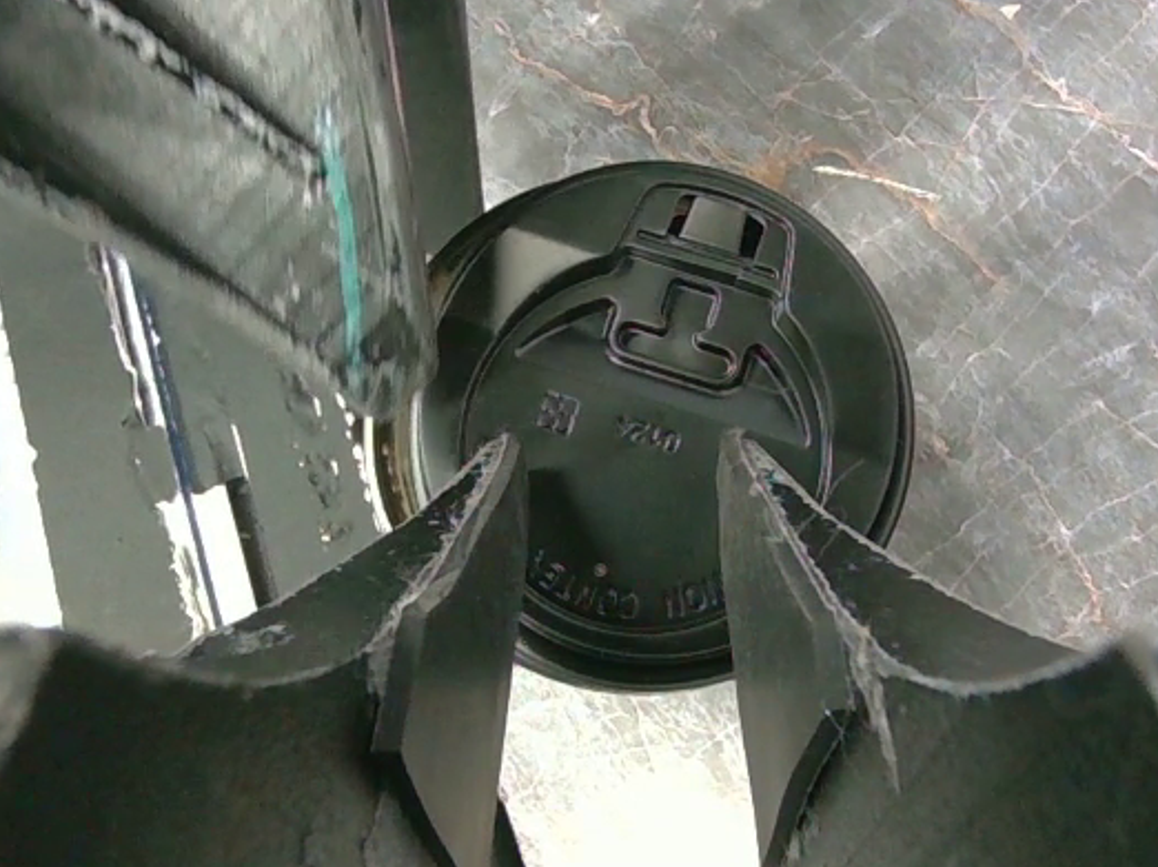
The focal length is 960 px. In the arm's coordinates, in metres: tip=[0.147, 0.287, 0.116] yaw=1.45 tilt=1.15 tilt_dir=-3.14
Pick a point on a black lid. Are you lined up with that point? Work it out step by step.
Black lid: at (659, 313)
Where the gripper would land if lowered straight down: (631, 463)
Error right in the picture ≈ 0.004 m
Error up in the picture ≈ 0.025 m
Picture right, in the arm's axes = (cos(yaw), sin(yaw)) = (cos(1.45), sin(1.45)) = (0.121, 0.993)
Picture up, in the arm's axes = (-sin(yaw), cos(yaw)) = (-0.993, 0.121)
Move = error right × picture right + error up × picture up = 0.004 × (0.121, 0.993) + 0.025 × (-0.993, 0.121) = (-0.024, 0.007) m
New position = tip + move = (0.147, 0.287) + (-0.024, 0.007) = (0.123, 0.294) m
Distance to move = √((-0.024)² + 0.007²) = 0.025 m
Lined up (within 0.02 m)? 0.025 ≥ 0.02, so no
